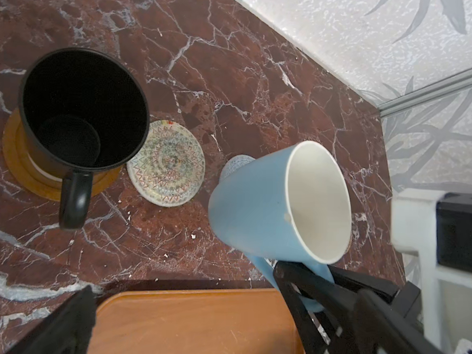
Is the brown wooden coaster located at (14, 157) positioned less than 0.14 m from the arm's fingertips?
no
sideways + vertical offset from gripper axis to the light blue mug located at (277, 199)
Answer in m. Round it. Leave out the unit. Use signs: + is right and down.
(0.04, 0.02)
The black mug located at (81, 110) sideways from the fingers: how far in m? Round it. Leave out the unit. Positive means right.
-0.14
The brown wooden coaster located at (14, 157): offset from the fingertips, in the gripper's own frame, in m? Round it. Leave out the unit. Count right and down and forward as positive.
(-0.19, 0.03, 0.16)
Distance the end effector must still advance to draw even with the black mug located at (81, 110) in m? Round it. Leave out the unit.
0.20
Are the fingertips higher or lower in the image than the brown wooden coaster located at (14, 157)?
lower
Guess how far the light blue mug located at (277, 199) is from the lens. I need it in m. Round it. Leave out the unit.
0.18
